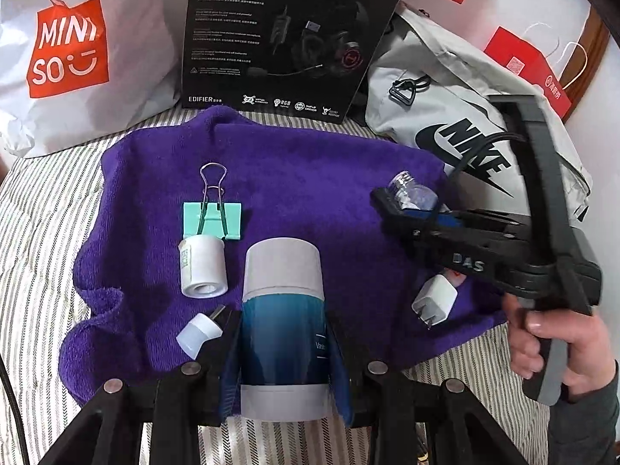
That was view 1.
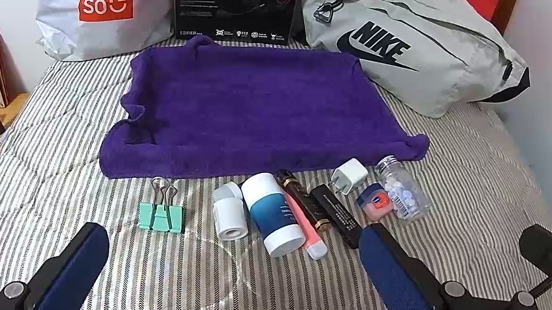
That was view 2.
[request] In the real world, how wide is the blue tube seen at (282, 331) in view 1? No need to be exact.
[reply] 3 cm
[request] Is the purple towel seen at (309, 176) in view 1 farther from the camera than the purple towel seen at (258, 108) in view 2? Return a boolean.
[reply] false
